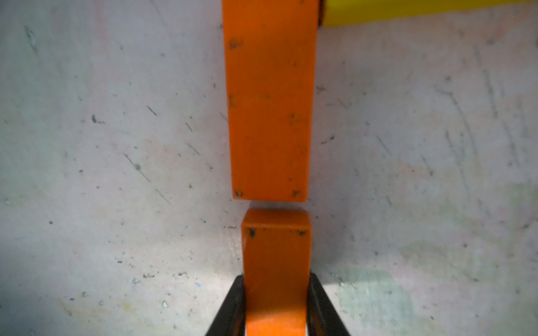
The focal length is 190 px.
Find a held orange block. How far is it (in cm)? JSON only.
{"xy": [276, 255], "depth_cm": 7.9}
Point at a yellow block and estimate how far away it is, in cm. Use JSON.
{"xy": [407, 11], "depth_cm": 6.2}
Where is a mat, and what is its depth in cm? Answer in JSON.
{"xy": [116, 145], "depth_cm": 9.1}
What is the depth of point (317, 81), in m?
0.073
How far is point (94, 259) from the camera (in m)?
0.113
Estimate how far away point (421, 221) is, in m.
0.084
